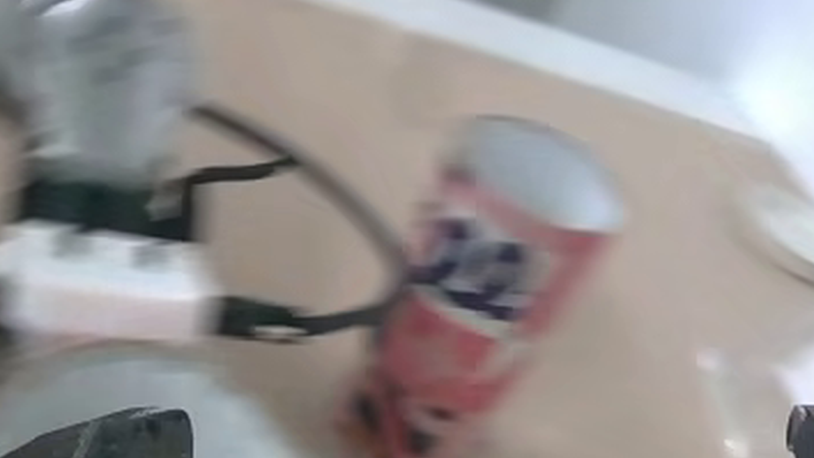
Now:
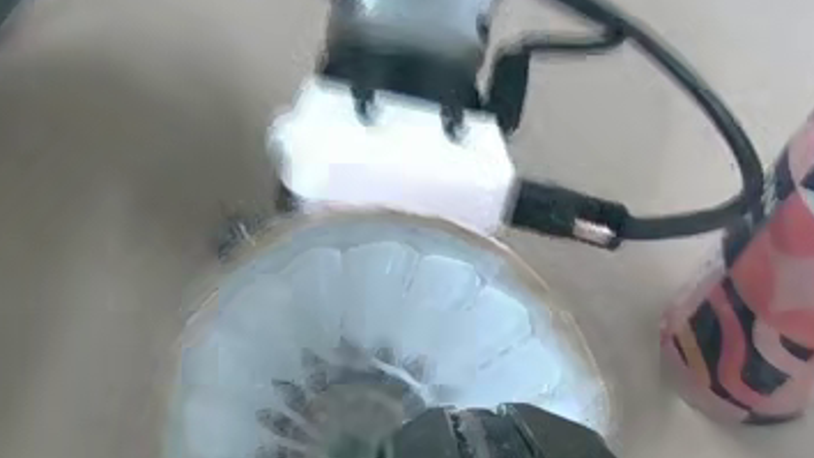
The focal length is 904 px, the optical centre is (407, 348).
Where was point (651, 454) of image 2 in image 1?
out of view
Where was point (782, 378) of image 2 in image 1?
[434, 440]
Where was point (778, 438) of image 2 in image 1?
out of view
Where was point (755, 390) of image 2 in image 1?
[415, 454]
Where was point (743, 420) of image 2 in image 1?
out of view
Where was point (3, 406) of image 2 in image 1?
out of view
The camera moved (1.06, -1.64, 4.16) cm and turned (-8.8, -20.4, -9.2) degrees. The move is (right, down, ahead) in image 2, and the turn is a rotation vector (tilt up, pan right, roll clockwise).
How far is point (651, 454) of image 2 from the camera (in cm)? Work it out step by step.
Match in image 1: out of view, so can't triangulate
Depth by eye: about 31.6 cm
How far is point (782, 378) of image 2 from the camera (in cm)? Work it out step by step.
Match in image 1: (434, 440)
Lens distortion: small
Without the rotation = (434, 440) rotated by (8.8, 20.4, 9.2) degrees = (767, 332)
Disparity in y = 332 - 378 = -46 px
Pixels from centre = 332 - 348 = -16 px
Depth = (focal length * move down - pixels from centre * move ahead) / disparity = (904 * (-1.64) - (-16) * 4.16) / (-46) = (-1482.56 - (-66.56)) / (-46) = -1416 / (-46) = 30.8 cm
